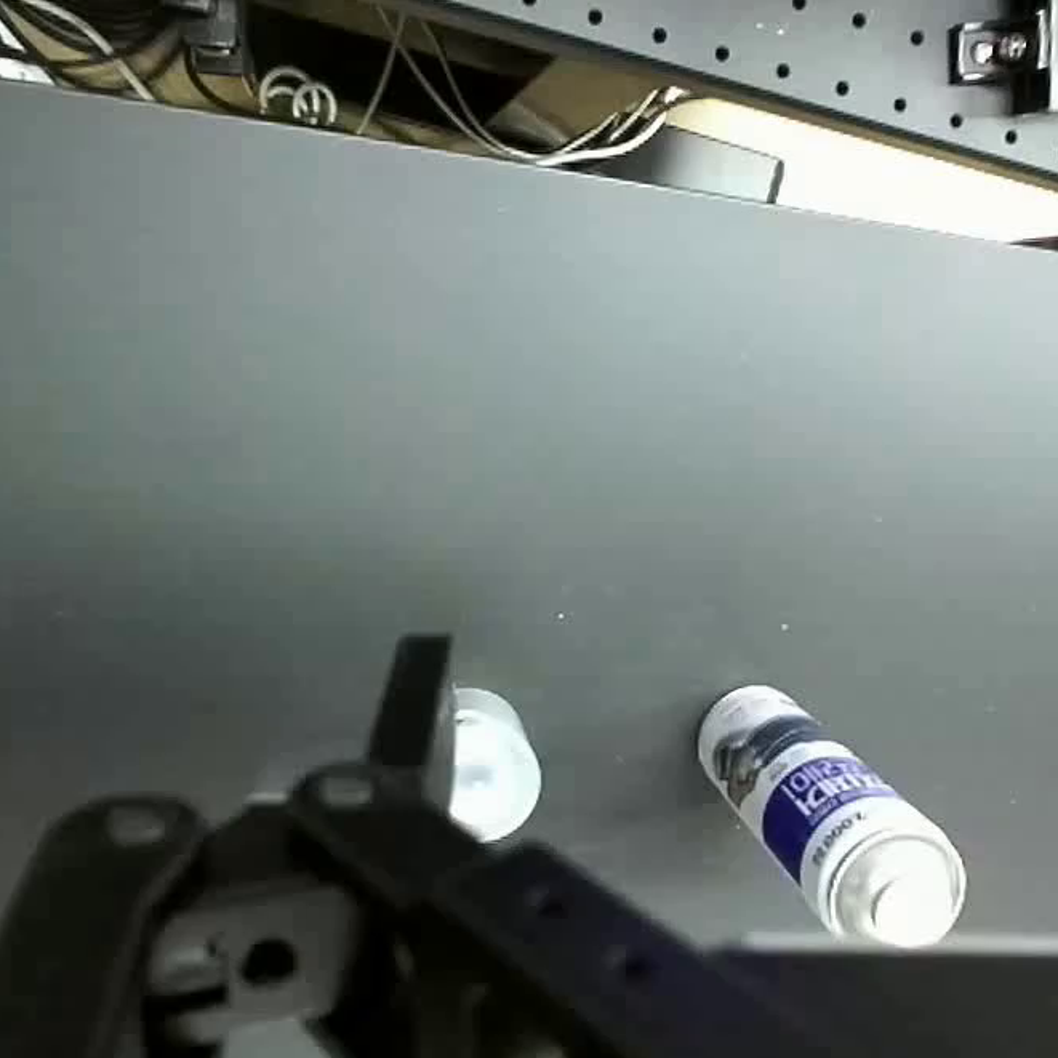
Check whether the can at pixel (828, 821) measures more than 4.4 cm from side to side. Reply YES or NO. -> YES.
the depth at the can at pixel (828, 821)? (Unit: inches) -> Approximately 19.3 in.
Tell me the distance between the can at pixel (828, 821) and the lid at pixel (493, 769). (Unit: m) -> Approximately 0.151 m.
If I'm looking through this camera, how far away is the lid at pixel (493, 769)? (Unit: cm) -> Approximately 54.0 cm.
